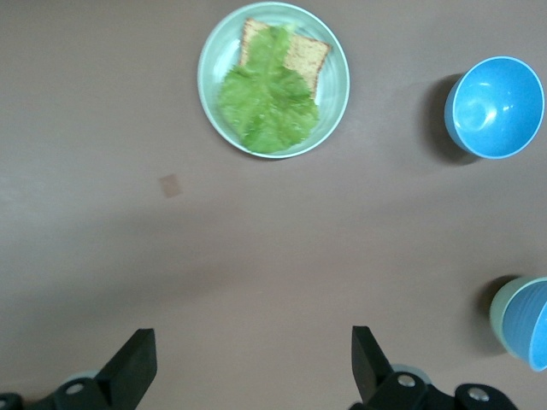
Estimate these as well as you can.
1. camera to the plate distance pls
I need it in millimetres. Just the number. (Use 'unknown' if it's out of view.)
435
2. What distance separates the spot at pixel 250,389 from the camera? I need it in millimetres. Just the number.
516
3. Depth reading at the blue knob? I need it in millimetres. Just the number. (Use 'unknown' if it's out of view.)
unknown
